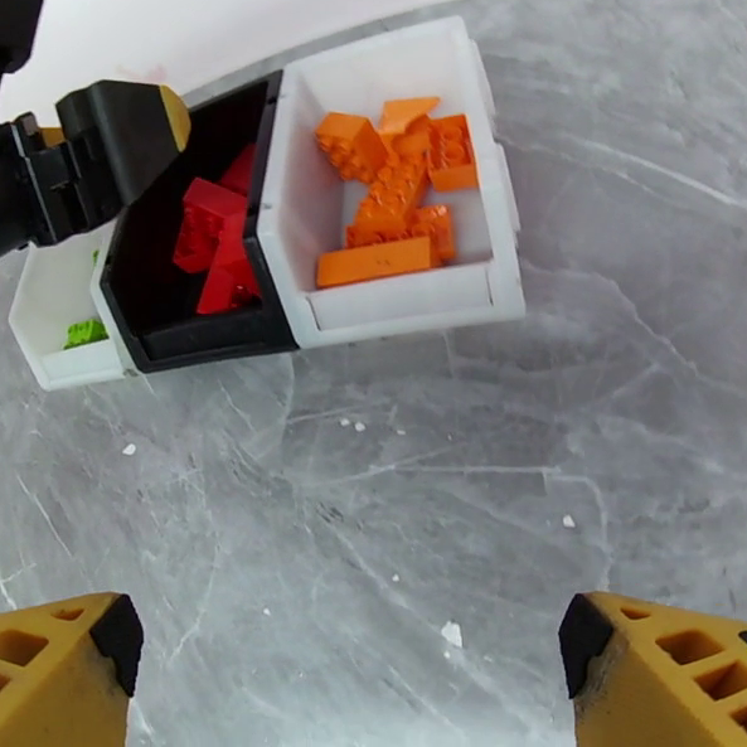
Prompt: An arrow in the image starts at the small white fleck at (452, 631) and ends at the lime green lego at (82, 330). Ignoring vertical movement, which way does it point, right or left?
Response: Left.

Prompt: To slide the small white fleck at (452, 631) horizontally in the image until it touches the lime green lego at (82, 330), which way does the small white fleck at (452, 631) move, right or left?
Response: Left.

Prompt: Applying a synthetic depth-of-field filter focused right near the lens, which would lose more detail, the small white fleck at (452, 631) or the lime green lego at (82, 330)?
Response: The lime green lego.

